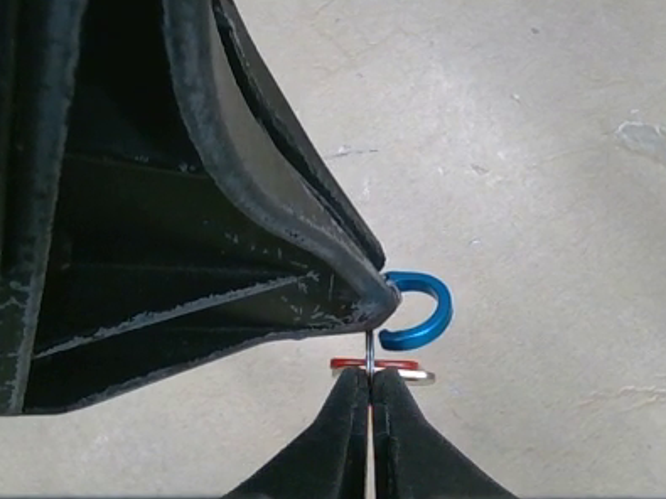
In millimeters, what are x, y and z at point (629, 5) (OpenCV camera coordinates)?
(118, -96, 263)

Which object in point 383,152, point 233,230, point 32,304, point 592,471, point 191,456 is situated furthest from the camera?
point 383,152

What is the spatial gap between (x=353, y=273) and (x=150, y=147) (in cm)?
5.8

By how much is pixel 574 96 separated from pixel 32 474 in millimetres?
252

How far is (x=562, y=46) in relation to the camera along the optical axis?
0.863 feet

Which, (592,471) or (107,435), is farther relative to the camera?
(107,435)

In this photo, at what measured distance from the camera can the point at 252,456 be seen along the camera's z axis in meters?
0.24

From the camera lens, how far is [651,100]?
251mm

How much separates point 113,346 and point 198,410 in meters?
0.13

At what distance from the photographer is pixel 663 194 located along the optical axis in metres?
0.24

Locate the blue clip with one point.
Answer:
[424,311]

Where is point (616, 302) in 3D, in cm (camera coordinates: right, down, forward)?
(10.2, 1.9, 23.2)

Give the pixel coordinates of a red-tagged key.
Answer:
(400, 364)

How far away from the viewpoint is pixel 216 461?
23.9 cm

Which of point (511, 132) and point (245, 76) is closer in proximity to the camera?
point (245, 76)

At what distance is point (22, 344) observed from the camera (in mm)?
90

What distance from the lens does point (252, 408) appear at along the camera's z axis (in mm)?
243

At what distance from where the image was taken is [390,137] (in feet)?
0.86

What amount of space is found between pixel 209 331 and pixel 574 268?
0.510ft
